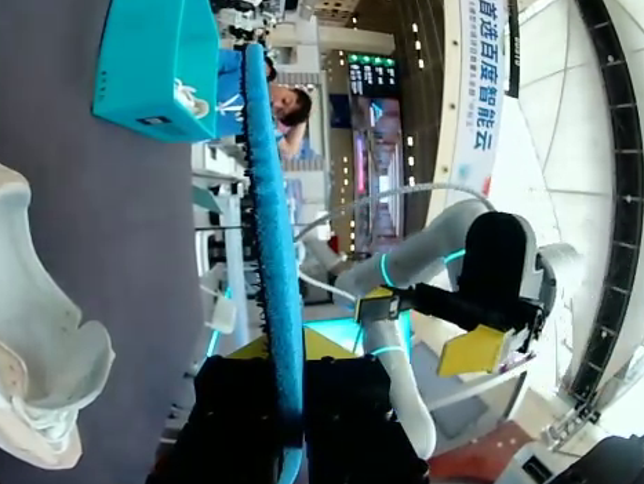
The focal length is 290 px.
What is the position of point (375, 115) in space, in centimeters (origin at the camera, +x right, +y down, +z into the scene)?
(140.9, -316.0, 679.0)

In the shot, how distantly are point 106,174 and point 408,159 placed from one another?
745.6cm

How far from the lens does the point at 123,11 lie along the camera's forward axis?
0.872 feet

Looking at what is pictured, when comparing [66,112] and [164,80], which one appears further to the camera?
[164,80]

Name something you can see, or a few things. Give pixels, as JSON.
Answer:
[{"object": "insole", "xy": [269, 237]}]

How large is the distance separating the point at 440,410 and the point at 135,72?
134.75 inches

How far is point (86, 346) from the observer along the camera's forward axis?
13.7 cm

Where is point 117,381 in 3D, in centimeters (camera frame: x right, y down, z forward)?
(-32.4, 24.0, 35.2)

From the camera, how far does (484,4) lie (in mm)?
4090

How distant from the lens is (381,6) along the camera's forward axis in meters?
5.948

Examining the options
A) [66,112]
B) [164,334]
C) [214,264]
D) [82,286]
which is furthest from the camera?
[214,264]

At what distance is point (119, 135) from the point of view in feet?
1.298

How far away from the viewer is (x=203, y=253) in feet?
9.959

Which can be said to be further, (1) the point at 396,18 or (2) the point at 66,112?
(1) the point at 396,18

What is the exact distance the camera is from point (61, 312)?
0.477 feet

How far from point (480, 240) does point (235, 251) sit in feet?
7.045

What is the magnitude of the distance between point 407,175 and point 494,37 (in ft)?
14.046

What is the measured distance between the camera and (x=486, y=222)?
0.230 metres
